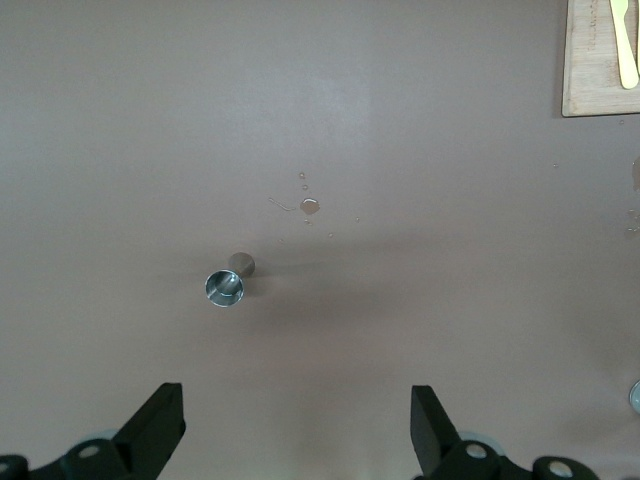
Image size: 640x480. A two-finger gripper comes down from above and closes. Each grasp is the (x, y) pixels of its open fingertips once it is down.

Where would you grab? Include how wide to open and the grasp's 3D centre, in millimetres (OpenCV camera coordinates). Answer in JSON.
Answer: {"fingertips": [[205, 261], [237, 310]], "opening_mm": 78, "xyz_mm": [-134, 56, 511]}

